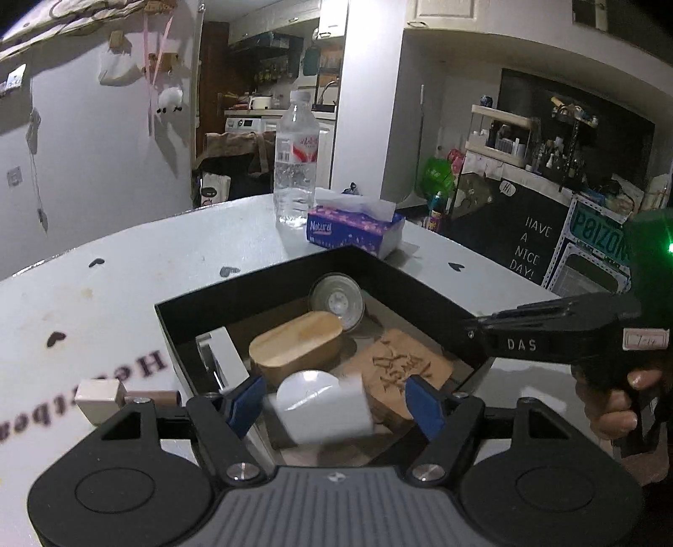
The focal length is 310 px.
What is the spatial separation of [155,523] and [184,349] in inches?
8.23

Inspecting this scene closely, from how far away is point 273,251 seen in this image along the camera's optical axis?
0.422 metres

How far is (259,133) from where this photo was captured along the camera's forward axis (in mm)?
1014

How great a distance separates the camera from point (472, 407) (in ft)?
0.295

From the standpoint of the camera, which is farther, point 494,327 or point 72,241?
point 72,241

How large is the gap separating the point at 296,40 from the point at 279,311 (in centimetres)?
297.9

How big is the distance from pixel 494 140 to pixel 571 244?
0.613 m

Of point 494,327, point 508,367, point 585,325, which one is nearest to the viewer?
point 585,325

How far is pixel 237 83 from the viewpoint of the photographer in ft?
8.317

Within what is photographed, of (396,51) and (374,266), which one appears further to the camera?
(396,51)

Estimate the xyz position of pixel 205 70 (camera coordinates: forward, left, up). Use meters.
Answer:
(2.253, 1.285, 2.339)

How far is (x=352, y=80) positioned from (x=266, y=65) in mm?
1686

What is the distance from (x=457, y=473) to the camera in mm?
62

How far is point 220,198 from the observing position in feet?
3.278

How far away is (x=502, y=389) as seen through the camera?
0.822ft

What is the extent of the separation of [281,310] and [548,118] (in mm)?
1736

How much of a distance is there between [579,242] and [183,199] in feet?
5.225

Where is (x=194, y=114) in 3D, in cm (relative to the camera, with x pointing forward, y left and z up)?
(86.3, 49.1, 67.1)

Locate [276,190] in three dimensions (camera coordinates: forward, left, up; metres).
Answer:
(0.480, 0.096, 0.189)

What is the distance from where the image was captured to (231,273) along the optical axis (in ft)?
1.195

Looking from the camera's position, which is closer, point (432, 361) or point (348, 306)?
point (432, 361)

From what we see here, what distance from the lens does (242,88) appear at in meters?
2.600

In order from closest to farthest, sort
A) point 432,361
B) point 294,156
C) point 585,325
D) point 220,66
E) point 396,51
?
point 585,325 < point 432,361 < point 294,156 < point 396,51 < point 220,66
